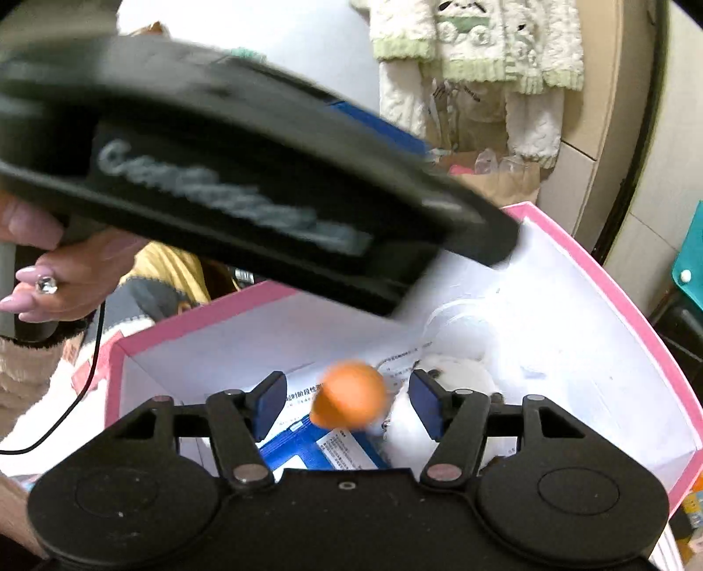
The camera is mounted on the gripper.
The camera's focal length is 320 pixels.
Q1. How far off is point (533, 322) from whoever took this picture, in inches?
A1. 9.1 in

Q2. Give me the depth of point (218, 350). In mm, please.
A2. 194 mm

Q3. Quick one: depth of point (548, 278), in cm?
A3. 19.9 cm

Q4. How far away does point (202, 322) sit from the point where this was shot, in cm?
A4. 17.4 cm

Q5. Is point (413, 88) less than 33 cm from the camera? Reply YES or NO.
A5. NO

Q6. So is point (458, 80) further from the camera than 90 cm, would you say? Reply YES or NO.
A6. NO

